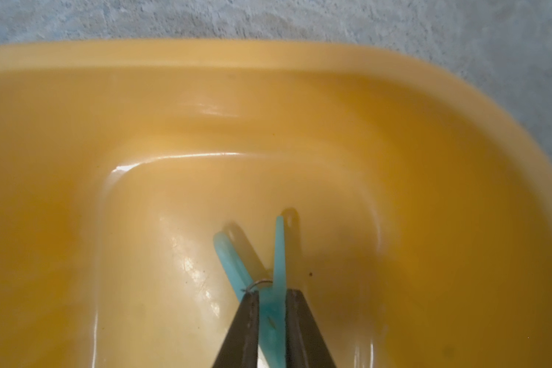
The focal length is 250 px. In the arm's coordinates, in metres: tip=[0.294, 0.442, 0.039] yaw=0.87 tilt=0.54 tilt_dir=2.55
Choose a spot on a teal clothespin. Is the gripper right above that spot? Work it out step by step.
Teal clothespin: pixel (279, 251)
Where the gripper would land: (275, 289)
Offset right in the image ≈ 0.002 m
Offset up in the image ≈ 0.015 m
Image right, in the arm's axes = (cos(yaw), sin(yaw)) = (cos(0.87), sin(0.87)) = (0.645, 0.764)
Image up, in the arm's axes = (-sin(yaw), cos(yaw)) = (-0.764, 0.645)
Move = offset right * image right + offset up * image up = 0.002 * (0.645, 0.764) + 0.015 * (-0.764, 0.645) = (-0.010, 0.011) m
Target = tip + move = (0.294, 0.442) + (-0.010, 0.011) = (0.284, 0.453) m
Length of the move = sqrt((-0.010)^2 + 0.011^2) = 0.015 m
Lined up (within 0.02 m)? 0.015 < 0.02, so yes
